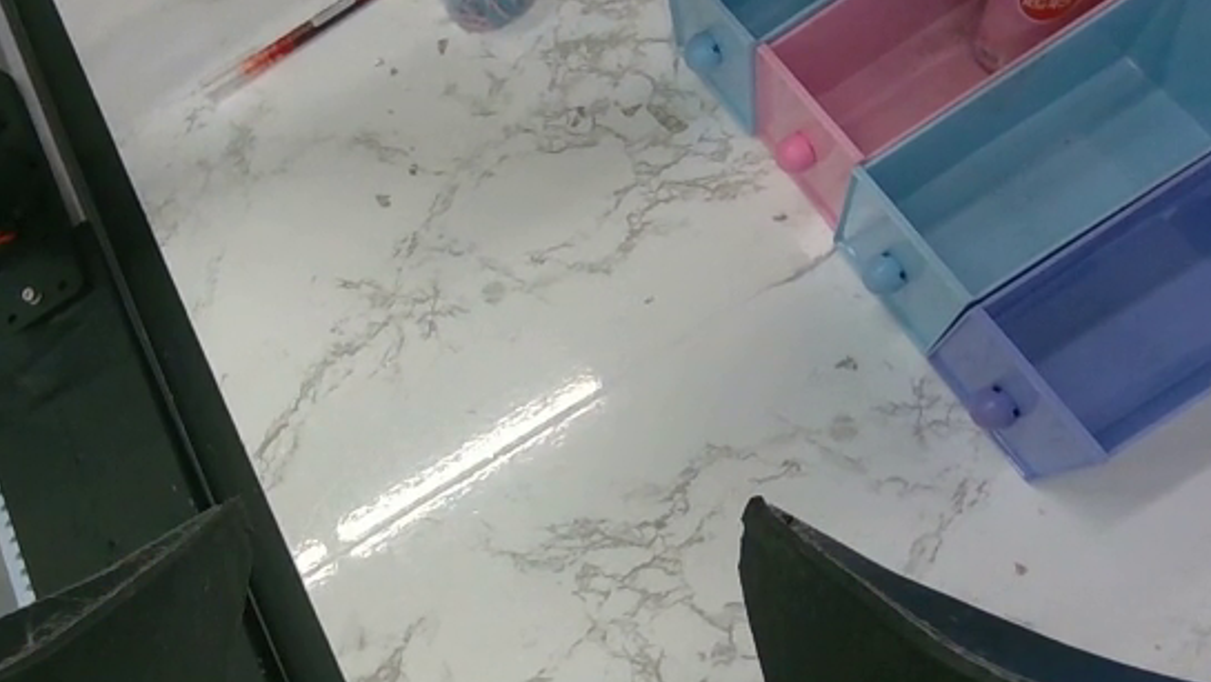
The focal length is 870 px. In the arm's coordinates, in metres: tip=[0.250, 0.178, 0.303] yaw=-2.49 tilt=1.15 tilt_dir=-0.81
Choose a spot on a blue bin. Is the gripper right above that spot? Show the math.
Blue bin: pixel (1072, 136)
Spot straight below the gripper: (636, 608)
Gap right in the image ≈ 0.221 m
Gap up in the image ≈ 0.217 m
Image right, in the arm's axes = (cos(yaw), sin(yaw)) = (cos(-2.49), sin(-2.49)) = (-0.795, -0.606)
Image up, in the arm's axes = (-sin(yaw), cos(yaw)) = (0.606, -0.795)
Move = gap right · image right + gap up · image up = 0.221 · (-0.795, -0.606) + 0.217 · (0.606, -0.795) = (-0.044, -0.306) m
New position = tip + move = (0.250, 0.178) + (-0.044, -0.306) = (0.206, -0.128) m
Distance to move = √((-0.044)² + (-0.306)²) = 0.309 m
Lined up (within 0.02 m)? 0.309 ≥ 0.02, so no
